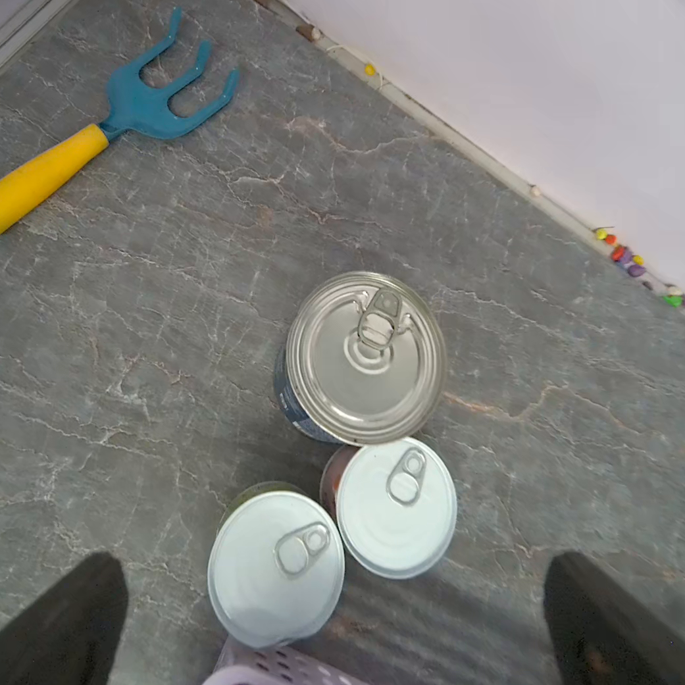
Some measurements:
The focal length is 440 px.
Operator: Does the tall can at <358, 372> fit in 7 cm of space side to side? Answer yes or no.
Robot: no
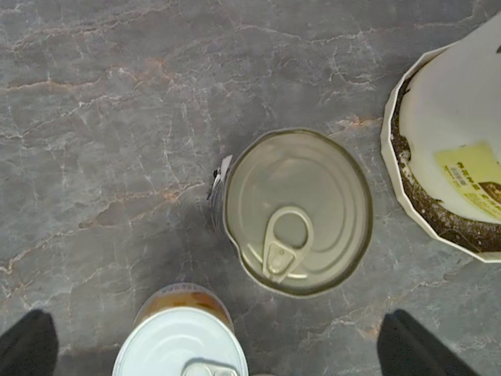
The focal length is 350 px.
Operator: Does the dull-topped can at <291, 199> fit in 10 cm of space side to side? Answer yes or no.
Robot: yes
